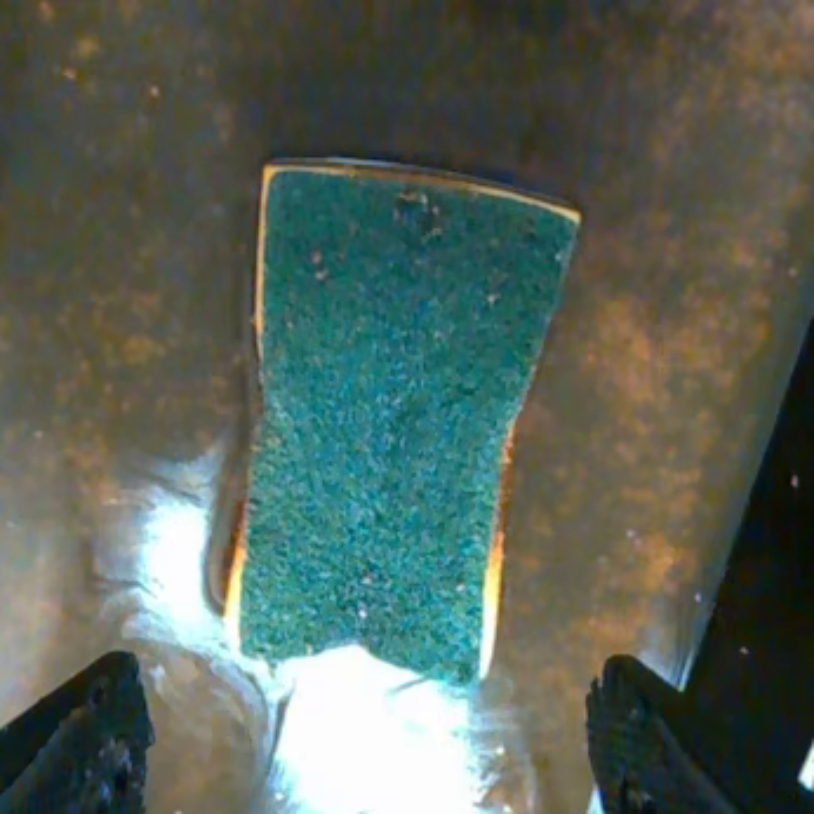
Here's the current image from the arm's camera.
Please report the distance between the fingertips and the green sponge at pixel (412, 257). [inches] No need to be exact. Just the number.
3

